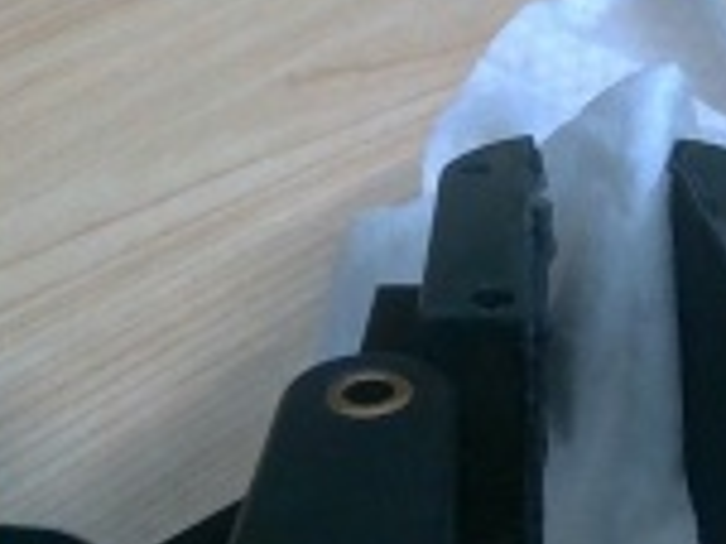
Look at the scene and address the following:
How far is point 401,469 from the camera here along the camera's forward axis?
2.52 inches

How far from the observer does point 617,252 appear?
92 millimetres

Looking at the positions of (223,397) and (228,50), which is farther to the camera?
(228,50)

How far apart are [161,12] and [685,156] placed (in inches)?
6.31

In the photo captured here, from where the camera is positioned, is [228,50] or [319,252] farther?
[228,50]

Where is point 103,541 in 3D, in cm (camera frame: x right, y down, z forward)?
(-3.7, 3.9, 16.2)

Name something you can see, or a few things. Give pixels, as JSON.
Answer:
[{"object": "white wipe", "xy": [617, 55]}]

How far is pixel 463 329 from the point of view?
0.241 feet

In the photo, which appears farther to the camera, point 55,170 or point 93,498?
point 55,170

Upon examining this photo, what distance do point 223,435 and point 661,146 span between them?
10.1 cm

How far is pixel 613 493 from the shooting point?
93mm

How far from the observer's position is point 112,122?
0.21 meters

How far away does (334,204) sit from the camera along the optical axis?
0.655 feet

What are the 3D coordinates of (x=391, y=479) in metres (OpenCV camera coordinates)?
(0.002, 0.012, 0.063)

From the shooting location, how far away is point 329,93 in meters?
0.22

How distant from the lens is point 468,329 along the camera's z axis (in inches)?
2.89

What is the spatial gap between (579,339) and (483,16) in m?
0.15
